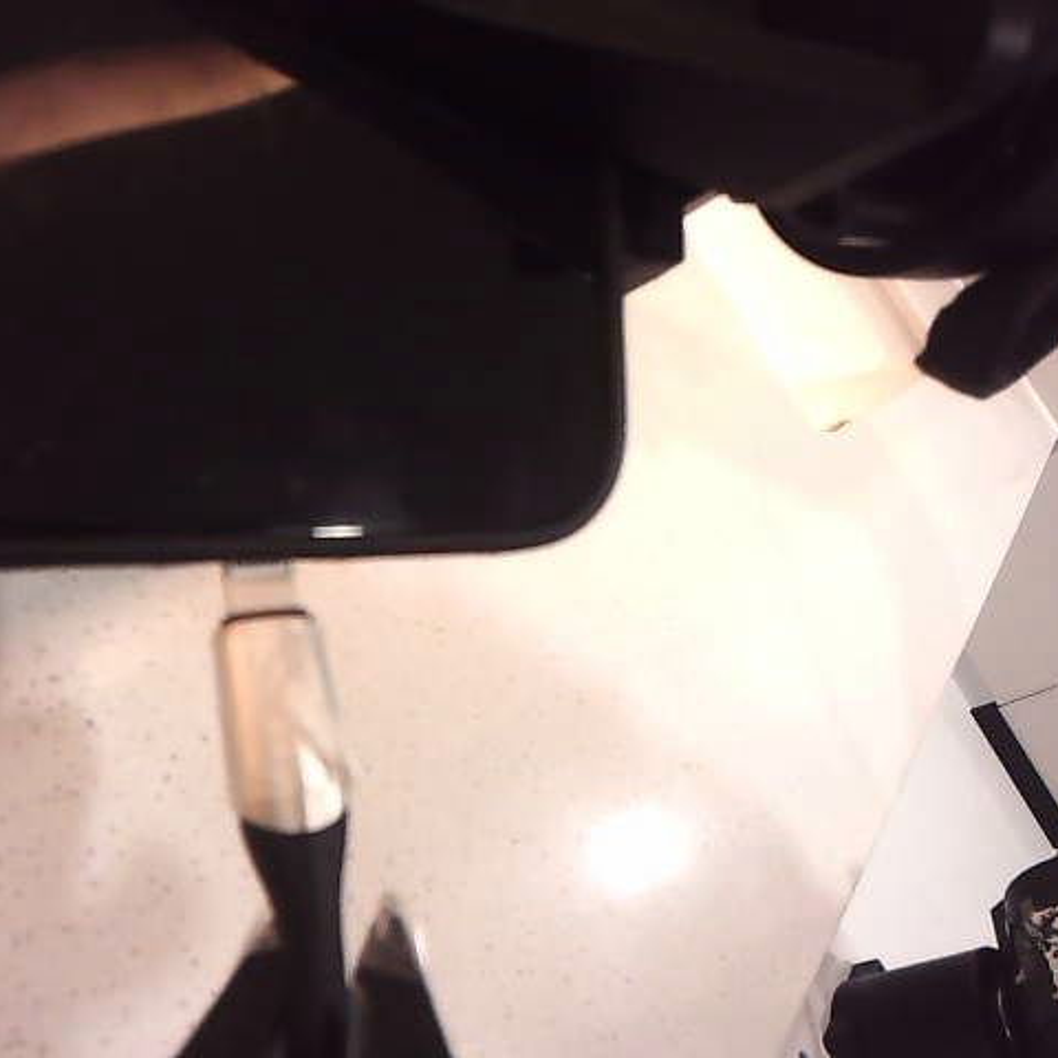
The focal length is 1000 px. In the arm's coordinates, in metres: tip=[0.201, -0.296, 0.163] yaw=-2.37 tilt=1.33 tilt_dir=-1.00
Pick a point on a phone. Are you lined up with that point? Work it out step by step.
Phone: at (184, 309)
Spot straight below the gripper: below the image
Error right in the image ≈ -0.039 m
Error up in the image ≈ 0.037 m
Image right, in the arm's axes = (cos(yaw), sin(yaw)) = (cos(-2.37), sin(-2.37)) = (-0.717, -0.697)
Image up, in the arm's axes = (-sin(yaw), cos(yaw)) = (0.697, -0.717)
Move = error right · image right + error up · image up = -0.039 · (-0.717, -0.697) + 0.037 · (0.697, -0.717) = (0.054, 0.001) m
New position = tip + move = (0.201, -0.296) + (0.054, 0.001) = (0.255, -0.295) m
Distance to move = √(0.054² + 0.001²) = 0.054 m
Lined up (within 0.02 m)? 0.054 ≥ 0.02, so no
